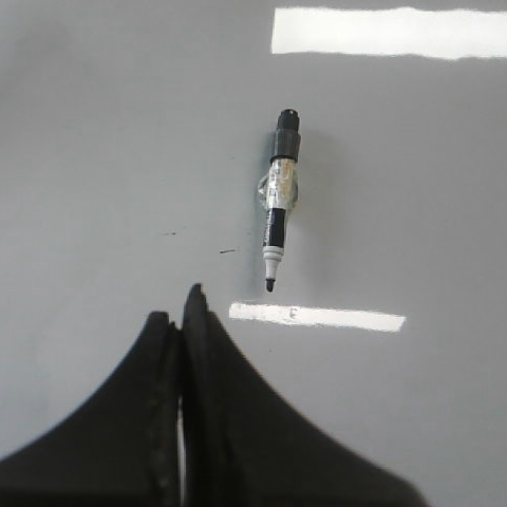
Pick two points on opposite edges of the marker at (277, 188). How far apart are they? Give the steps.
Physical size ≈ 13.8 cm
Endpoints: (272, 290), (282, 111)
Apparent size = √((282 − 272)² + (290 − 111)²) = 179 px
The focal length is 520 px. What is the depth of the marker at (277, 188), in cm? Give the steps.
Distance from the camera = focal length × physical size ÷ apparent size = 520 × 13.8 ÷ 179 = 40.1 cm
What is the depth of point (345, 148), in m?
0.403
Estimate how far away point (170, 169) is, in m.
0.399
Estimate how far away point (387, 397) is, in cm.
35.7
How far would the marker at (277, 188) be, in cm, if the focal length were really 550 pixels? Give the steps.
Distance from the camera = focal length × physical size ÷ apparent size = 550 × 13.8 ÷ 179 = 42.4 cm
